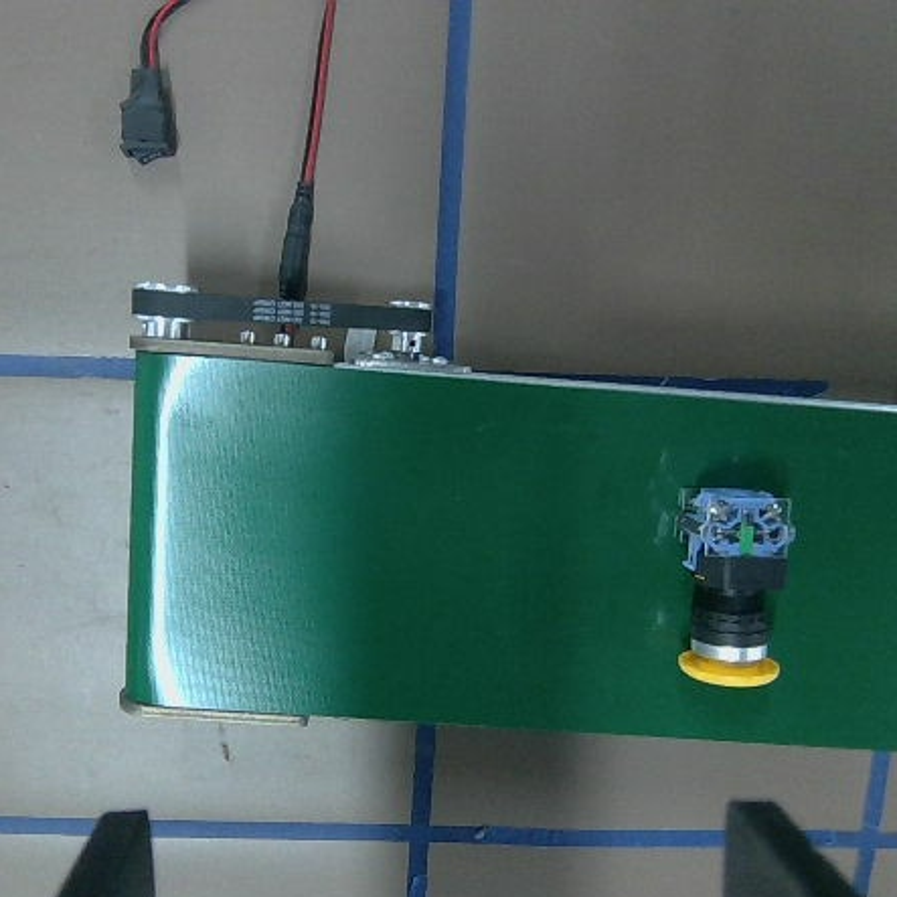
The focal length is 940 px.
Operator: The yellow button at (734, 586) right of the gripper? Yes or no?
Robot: yes
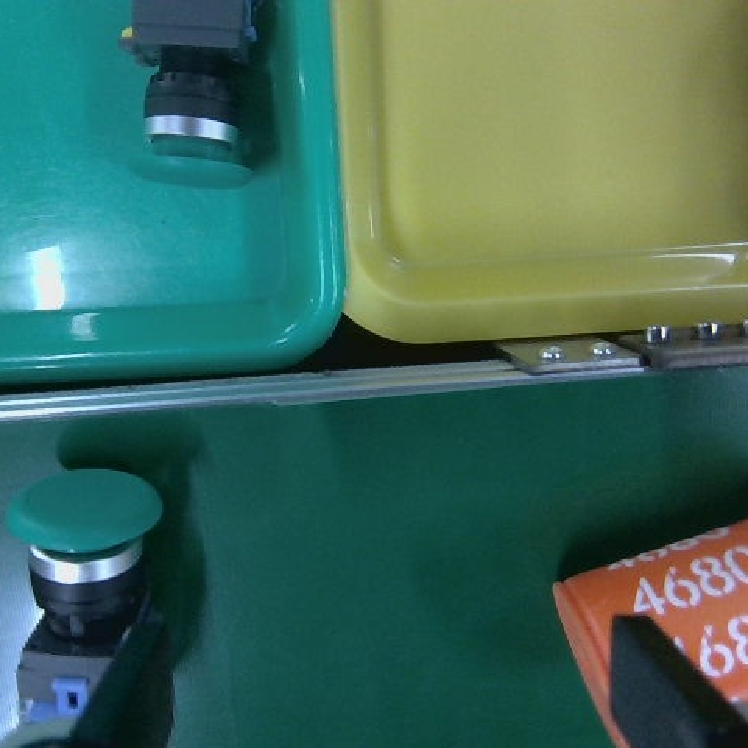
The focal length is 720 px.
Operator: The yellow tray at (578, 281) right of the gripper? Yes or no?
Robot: yes
